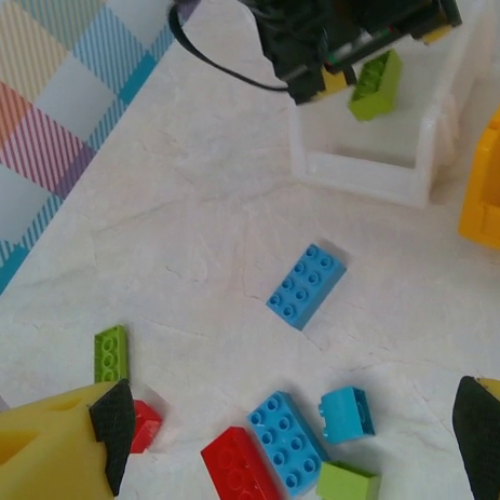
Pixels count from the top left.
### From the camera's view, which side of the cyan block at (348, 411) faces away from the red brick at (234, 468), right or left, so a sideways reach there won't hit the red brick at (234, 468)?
right

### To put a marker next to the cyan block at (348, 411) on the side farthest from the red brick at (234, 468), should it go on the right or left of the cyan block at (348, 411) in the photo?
right

